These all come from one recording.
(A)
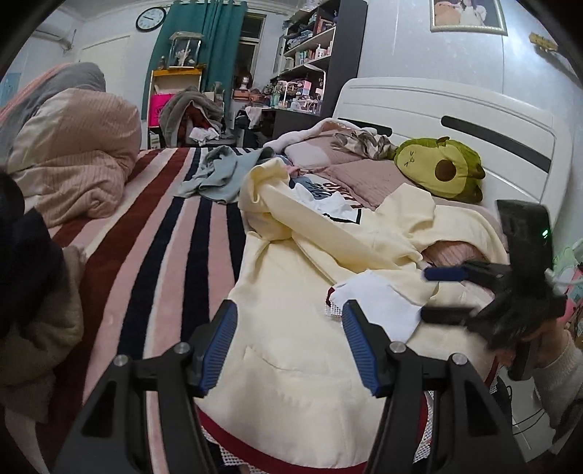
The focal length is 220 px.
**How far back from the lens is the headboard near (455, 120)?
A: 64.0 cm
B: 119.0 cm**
A

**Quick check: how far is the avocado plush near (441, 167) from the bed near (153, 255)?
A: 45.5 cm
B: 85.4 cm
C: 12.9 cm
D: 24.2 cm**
B

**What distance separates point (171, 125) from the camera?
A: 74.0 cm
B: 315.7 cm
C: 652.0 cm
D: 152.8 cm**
D

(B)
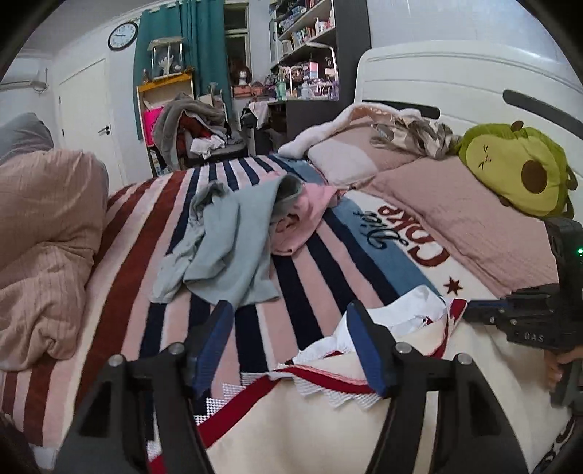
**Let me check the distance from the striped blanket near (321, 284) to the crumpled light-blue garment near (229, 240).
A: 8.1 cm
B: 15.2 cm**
B

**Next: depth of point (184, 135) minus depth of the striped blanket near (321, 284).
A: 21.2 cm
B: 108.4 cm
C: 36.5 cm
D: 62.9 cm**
B

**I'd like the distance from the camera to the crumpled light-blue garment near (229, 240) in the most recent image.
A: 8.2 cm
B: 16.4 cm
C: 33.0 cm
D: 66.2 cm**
C

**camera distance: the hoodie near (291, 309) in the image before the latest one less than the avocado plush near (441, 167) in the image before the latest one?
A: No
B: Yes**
B

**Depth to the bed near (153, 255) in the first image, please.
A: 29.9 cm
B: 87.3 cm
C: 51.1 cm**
A

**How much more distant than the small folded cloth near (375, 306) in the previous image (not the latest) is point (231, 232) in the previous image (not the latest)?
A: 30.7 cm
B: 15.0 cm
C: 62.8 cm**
B

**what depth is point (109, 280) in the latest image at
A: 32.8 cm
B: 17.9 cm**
A

